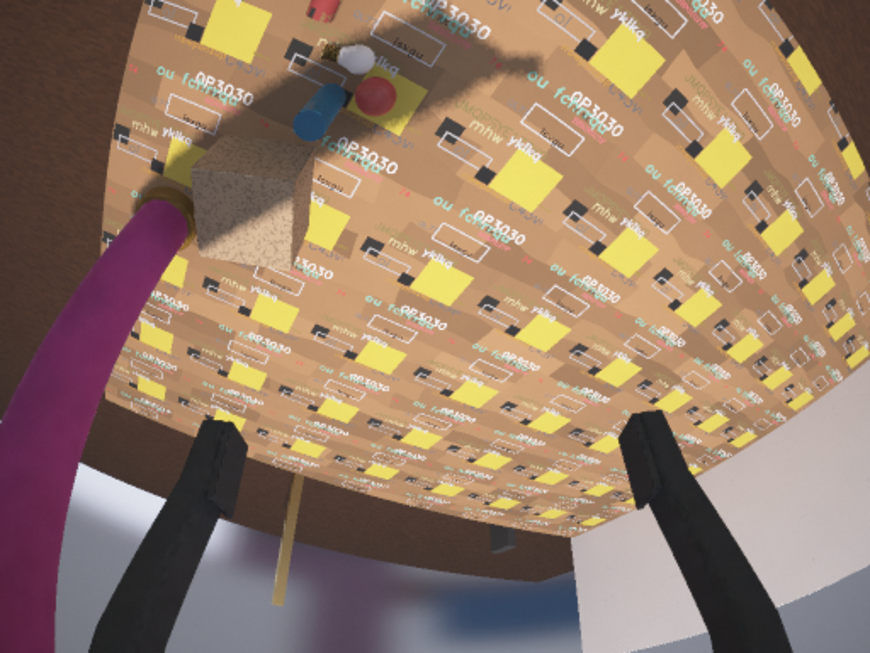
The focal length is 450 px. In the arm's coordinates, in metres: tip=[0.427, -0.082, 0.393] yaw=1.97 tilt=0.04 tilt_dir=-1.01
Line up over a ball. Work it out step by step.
Ball: at (376, 96)
Going straight down, the gripper lands at: (440, 72)
Gap right in the image ≈ -0.057 m
Gap up in the image ≈ -0.013 m
Image right, in the arm's axes = (cos(yaw), sin(yaw)) = (cos(1.97), sin(1.97)) = (-0.389, 0.921)
Image up, in the arm's axes = (-sin(yaw), cos(yaw)) = (-0.921, -0.389)
Move = gap right × image right + gap up × image up = -0.057 × (-0.389, 0.921) + (-0.013) × (-0.921, -0.389) = (0.034, -0.047) m
Goal = tip + move = (0.427, -0.082) + (0.034, -0.047) = (0.461, -0.129) m
Length of the move = √(0.034² + (-0.047)²) = 0.058 m
Already lined up (within 0.02 m)? 0.058 ≥ 0.02, so no
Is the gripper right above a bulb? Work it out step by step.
Bulb: at (350, 56)
Going straight down, the gripper lands at: (440, 72)
Gap right in the image ≈ -0.081 m
Gap up in the image ≈ 0.024 m
Image right, in the arm's axes = (cos(yaw), sin(yaw)) = (cos(1.97), sin(1.97)) = (-0.389, 0.921)
Image up, in the arm's axes = (-sin(yaw), cos(yaw)) = (-0.921, -0.389)
Move = gap right × image right + gap up × image up = -0.081 × (-0.389, 0.921) + 0.024 × (-0.921, -0.389) = (0.009, -0.084) m
Goal = tip + move = (0.427, -0.082) + (0.009, -0.084) = (0.436, -0.166) m
Length of the move = √(0.009² + (-0.084)²) = 0.084 m
Lined up (within 0.02 m)? 0.084 ≥ 0.02, so no
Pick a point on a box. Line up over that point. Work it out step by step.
Box: at (254, 201)
Going straight down, the gripper lands at: (440, 72)
Gap right in the image ≈ -0.179 m
Gap up in the image ≈ -0.094 m
Image right, in the arm's axes = (cos(yaw), sin(yaw)) = (cos(1.97), sin(1.97)) = (-0.389, 0.921)
Image up, in the arm's axes = (-sin(yaw), cos(yaw)) = (-0.921, -0.389)
Move = gap right × image right + gap up × image up = -0.179 × (-0.389, 0.921) + (-0.094) × (-0.921, -0.389) = (0.156, -0.128) m
Goal = tip + move = (0.427, -0.082) + (0.156, -0.128) = (0.583, -0.210) m
Length of the move = √(0.156² + (-0.128)²) = 0.202 m
Already lined up (within 0.02 m)? 0.202 ≥ 0.02, so no
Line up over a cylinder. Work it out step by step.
Cylinder: at (318, 113)
Going straight down, the gripper lands at: (440, 72)
Gap right in the image ≈ -0.100 m
Gap up in the image ≈ -0.010 m
Image right, in the arm's axes = (cos(yaw), sin(yaw)) = (cos(1.97), sin(1.97)) = (-0.389, 0.921)
Image up, in the arm's axes = (-sin(yaw), cos(yaw)) = (-0.921, -0.389)
Move = gap right × image right + gap up × image up = -0.100 × (-0.389, 0.921) + (-0.010) × (-0.921, -0.389) = (0.048, -0.088) m
Goal = tip + move = (0.427, -0.082) + (0.048, -0.088) = (0.475, -0.170) m
Length of the move = √(0.048² + (-0.088)²) = 0.100 m
Already lined up (within 0.02 m)? 0.100 ≥ 0.02, so no
